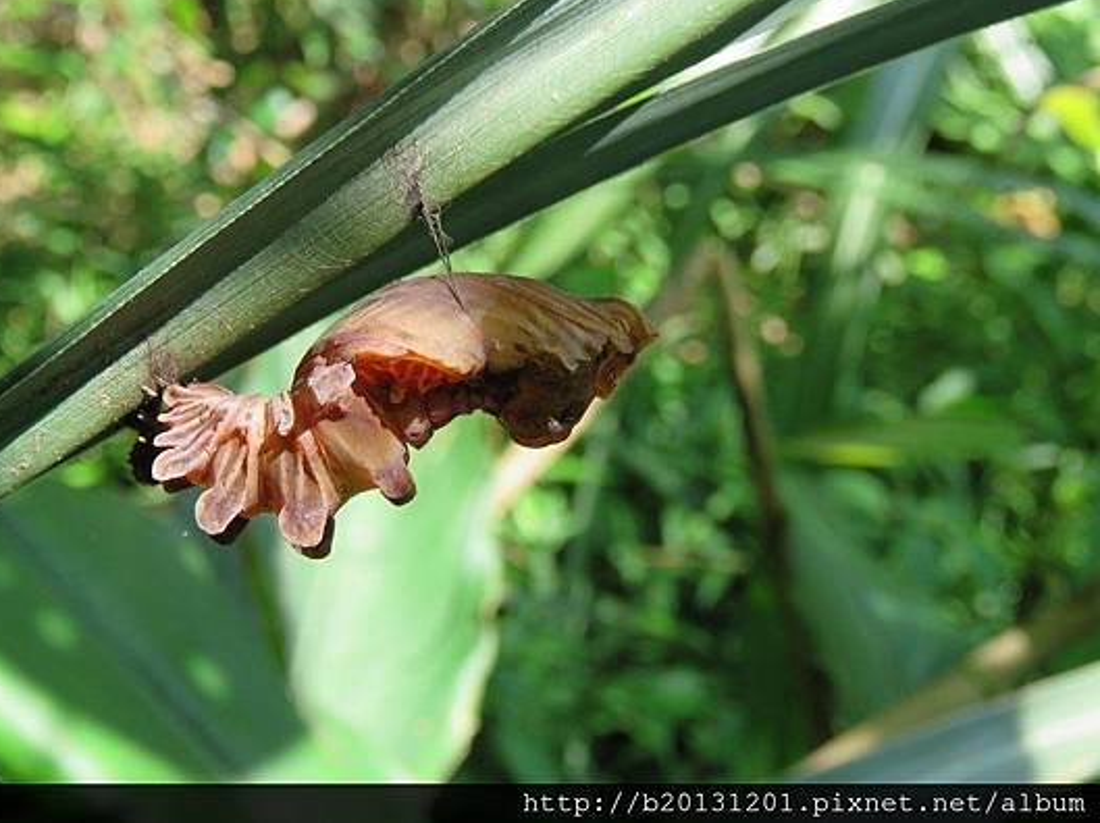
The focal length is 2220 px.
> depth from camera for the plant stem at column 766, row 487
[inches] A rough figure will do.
Approximately 14 in
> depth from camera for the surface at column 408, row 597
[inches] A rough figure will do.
Approximately 12 in
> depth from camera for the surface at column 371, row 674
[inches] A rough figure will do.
Approximately 12 in
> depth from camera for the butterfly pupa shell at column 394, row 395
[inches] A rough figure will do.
Approximately 7 in
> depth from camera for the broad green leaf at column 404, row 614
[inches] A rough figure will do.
Approximately 12 in
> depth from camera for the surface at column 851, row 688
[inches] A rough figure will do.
Approximately 14 in
